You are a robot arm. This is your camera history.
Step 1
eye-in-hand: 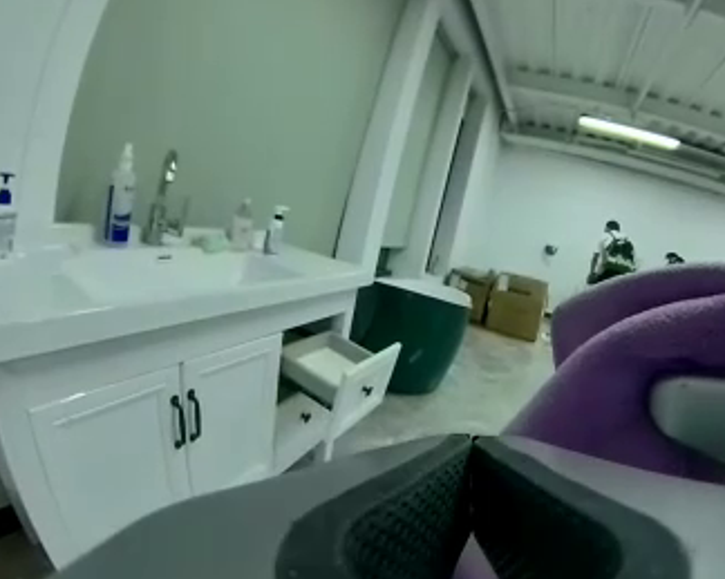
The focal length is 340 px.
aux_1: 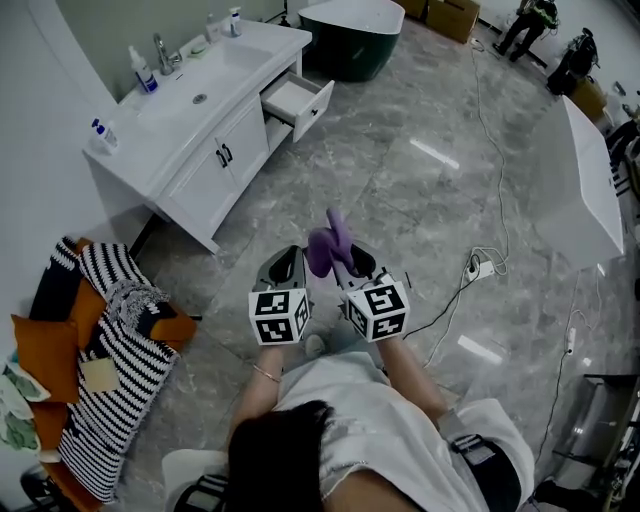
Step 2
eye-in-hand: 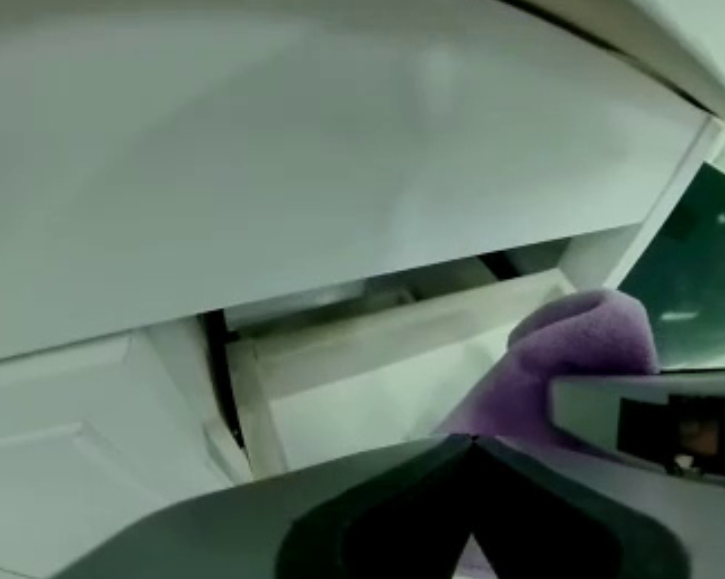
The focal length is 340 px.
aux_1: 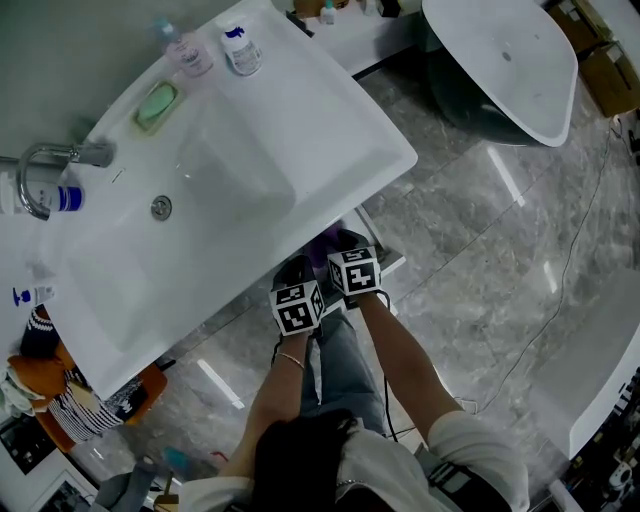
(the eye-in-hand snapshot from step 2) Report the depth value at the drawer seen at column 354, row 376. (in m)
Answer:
The drawer seen at column 354, row 376 sits about 0.24m away.
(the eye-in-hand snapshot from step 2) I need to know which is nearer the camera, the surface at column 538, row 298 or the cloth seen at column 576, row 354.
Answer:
The cloth seen at column 576, row 354, it seems.
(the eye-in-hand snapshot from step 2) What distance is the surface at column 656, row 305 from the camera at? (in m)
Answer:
Close to 0.67m.
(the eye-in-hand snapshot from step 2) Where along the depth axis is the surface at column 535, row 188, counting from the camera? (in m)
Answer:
0.11m or so.
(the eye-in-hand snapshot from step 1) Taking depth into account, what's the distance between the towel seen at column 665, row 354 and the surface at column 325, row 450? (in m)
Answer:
Close to 1.35m.
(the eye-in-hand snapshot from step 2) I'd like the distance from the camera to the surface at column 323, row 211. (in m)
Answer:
I'd estimate 0.09m.
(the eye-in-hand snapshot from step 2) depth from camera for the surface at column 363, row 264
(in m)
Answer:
0.11m or so.
